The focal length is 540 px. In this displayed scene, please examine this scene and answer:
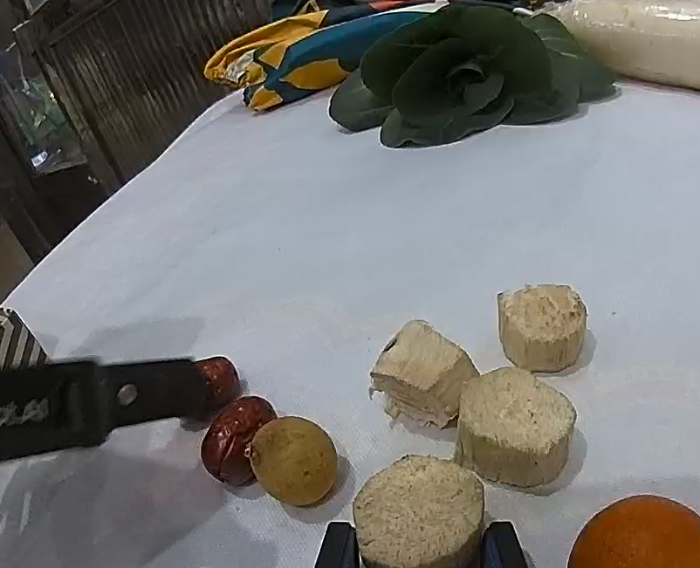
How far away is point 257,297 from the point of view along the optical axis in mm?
234

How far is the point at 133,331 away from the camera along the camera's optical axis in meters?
0.25

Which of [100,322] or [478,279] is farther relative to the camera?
[100,322]

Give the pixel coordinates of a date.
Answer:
[233, 448]

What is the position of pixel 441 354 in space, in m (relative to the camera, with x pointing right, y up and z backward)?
(0.024, -0.019, -0.141)

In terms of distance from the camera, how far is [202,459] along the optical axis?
15.6cm

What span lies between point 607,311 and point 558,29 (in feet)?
0.80

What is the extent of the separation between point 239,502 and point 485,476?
7.5cm

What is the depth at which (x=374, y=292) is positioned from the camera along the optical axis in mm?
210

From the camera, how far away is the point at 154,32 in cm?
81.8

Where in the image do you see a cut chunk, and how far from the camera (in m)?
(419, 514), 0.107 m

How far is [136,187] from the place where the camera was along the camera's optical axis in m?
0.45

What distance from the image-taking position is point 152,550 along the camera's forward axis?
0.483 ft

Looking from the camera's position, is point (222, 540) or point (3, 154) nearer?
point (222, 540)

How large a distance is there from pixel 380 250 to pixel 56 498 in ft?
0.56

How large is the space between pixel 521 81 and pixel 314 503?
27.0cm

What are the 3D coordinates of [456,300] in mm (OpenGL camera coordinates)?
(38, -6, -191)

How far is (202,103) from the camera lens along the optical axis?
888 millimetres

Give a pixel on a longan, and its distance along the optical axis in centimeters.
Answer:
[293, 459], 13.5 centimeters

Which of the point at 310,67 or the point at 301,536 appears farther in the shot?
the point at 310,67
